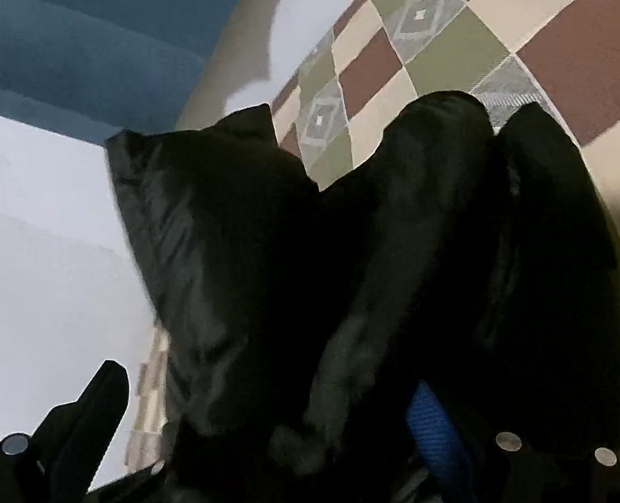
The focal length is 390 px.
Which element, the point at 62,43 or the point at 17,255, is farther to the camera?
the point at 17,255

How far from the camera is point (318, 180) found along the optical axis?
17.02 inches

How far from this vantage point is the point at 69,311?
1.02 metres

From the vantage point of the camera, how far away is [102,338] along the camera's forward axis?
3.454 feet

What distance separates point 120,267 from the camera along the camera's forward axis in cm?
114.2

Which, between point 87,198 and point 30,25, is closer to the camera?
point 30,25

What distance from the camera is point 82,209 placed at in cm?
92.7

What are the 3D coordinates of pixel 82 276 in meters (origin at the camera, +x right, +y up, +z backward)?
(-0.726, -0.077, -1.083)

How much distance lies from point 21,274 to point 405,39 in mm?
1205

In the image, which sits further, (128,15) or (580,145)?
(128,15)

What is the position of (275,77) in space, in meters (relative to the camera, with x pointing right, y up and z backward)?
(-0.056, 0.322, -0.660)

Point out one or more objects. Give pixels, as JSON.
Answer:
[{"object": "jacket", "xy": [382, 249]}]

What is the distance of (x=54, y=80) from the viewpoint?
499 millimetres

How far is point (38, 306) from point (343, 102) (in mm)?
1078

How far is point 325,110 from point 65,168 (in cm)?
70.7

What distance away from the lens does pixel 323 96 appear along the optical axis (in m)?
0.49

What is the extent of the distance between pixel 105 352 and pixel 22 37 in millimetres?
930

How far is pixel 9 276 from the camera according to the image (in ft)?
3.06
